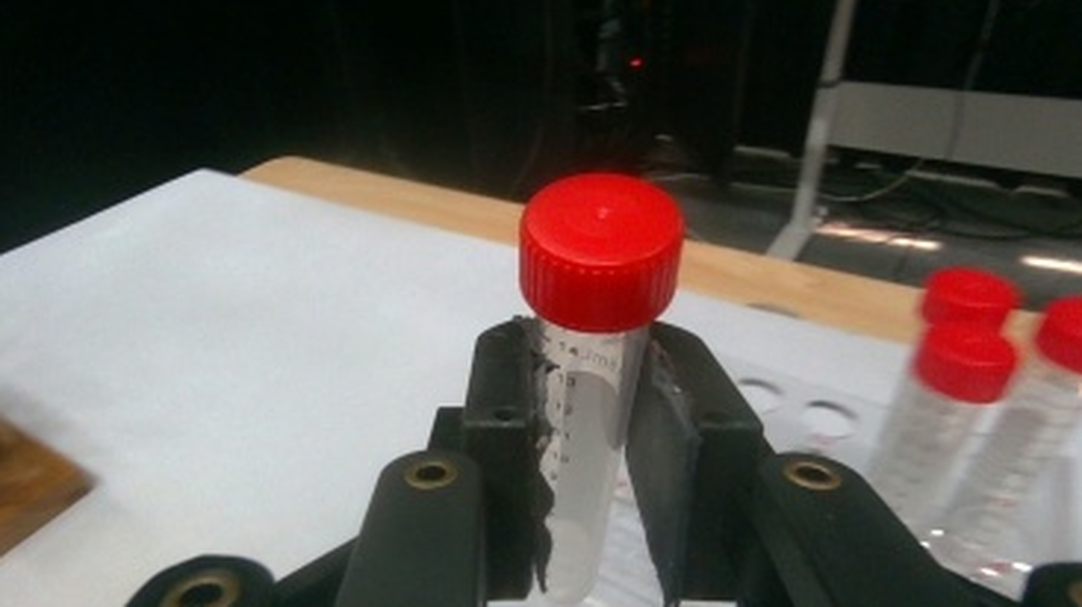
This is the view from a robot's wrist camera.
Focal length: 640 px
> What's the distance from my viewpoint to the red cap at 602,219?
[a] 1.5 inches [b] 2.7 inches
b
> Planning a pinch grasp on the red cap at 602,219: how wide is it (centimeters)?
1.7 centimeters.
